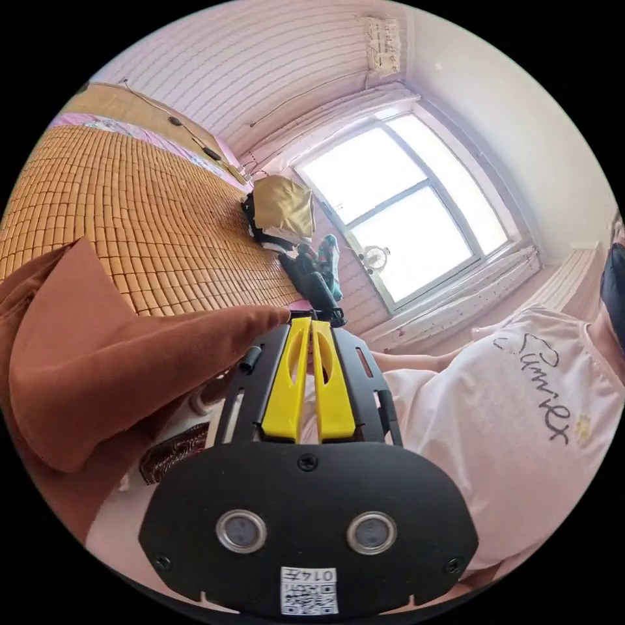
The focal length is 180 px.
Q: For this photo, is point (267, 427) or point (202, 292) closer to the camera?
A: point (267, 427)
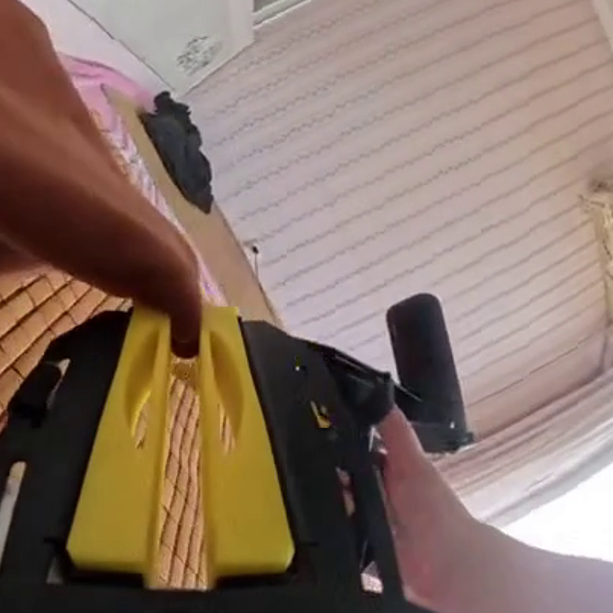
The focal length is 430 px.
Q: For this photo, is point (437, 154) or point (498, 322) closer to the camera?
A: point (437, 154)
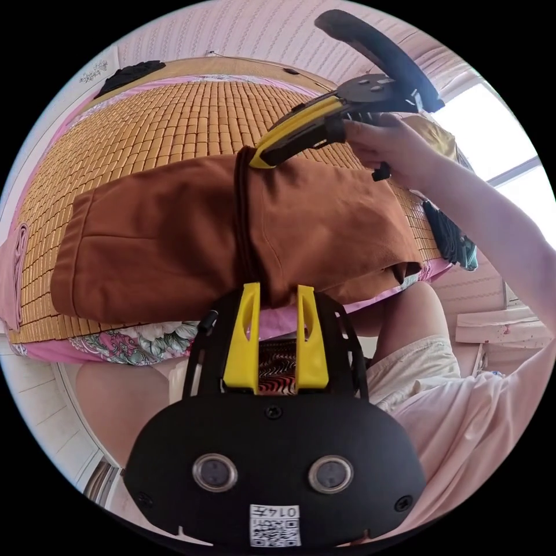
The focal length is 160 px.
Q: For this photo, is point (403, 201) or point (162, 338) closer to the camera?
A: point (162, 338)
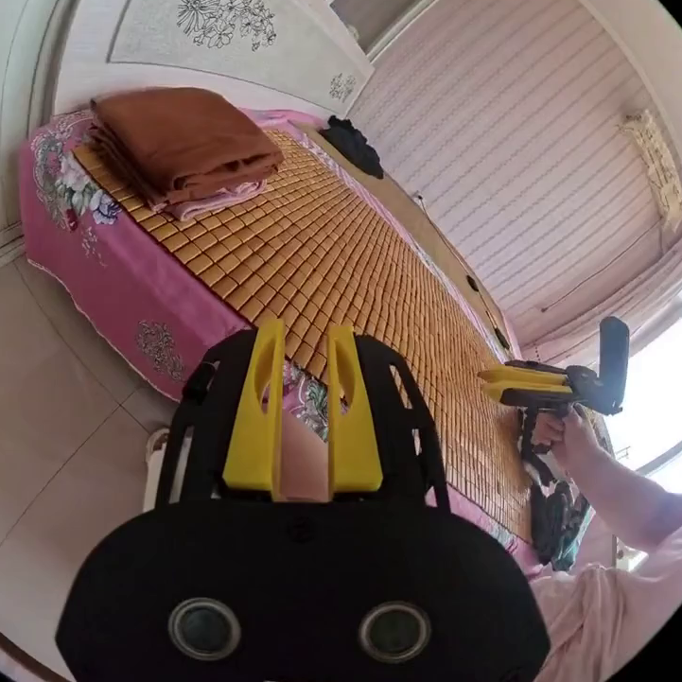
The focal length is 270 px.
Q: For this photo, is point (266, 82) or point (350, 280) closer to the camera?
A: point (350, 280)
